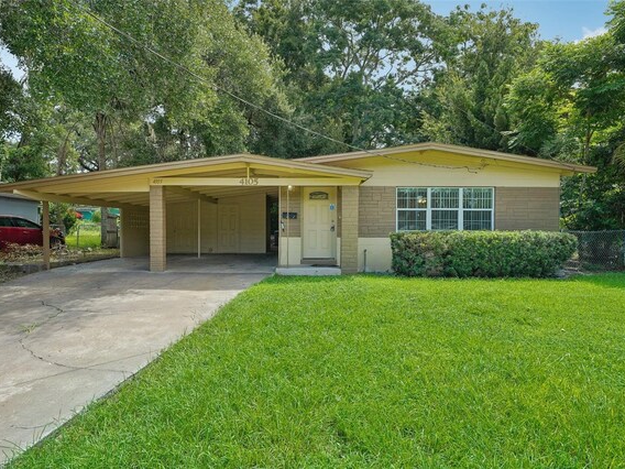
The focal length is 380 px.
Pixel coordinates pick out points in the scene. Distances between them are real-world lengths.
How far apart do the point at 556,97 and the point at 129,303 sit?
46.9 ft

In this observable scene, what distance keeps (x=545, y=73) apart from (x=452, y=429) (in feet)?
45.5

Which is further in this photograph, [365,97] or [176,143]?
[365,97]

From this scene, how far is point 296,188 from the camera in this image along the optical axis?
1080 centimetres

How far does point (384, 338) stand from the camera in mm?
4418

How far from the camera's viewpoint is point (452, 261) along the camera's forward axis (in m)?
9.00

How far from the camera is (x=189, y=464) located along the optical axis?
7.65ft

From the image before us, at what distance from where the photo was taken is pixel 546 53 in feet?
41.4

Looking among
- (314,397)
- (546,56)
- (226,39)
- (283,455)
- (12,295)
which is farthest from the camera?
(226,39)

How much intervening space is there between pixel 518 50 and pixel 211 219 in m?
18.8

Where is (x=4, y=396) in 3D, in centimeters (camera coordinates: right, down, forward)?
(-265, 140, 325)

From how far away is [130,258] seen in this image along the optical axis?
14.0 meters

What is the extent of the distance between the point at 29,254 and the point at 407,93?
22.4m

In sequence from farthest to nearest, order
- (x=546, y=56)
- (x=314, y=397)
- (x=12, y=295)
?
1. (x=546, y=56)
2. (x=12, y=295)
3. (x=314, y=397)

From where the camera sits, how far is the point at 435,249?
902 cm

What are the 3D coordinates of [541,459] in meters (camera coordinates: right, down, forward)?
(1.44, 1.41, 2.37)

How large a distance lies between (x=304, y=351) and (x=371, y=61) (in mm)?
24368

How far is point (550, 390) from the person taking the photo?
3.19 meters

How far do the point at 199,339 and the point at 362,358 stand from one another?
1.97m

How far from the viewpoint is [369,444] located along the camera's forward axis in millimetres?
2512

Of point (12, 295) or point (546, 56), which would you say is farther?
point (546, 56)

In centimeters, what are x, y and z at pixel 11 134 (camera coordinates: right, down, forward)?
(-702, -232, 881)

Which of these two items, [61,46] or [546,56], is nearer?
[61,46]
